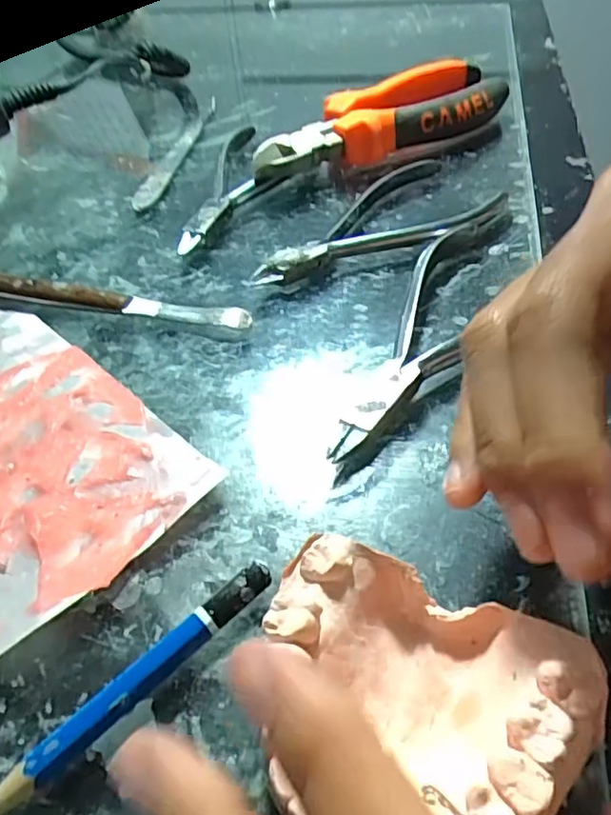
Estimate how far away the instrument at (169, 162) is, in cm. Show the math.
Edges: (216, 108), (133, 210)
Physical size parallel to the image plane ≈ 7.3 cm
Size in the image = √((216 - 133)² + (210 - 108)²) = 132 px
Focal length ≈ 610 px
Depth = focal length × physical size / size in the image = 610 × 7.3 / 132 = 33.7 cm
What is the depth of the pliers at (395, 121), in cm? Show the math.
Edges: (251, 167), (507, 83)
Physical size parallel to the image plane ≈ 13.9 cm
Size in the image = √((507 - 251)² + (167 - 83)²) = 269 px
Depth = focal length × physical size / size in the image = 610 × 13.9 / 269 = 31.5 cm
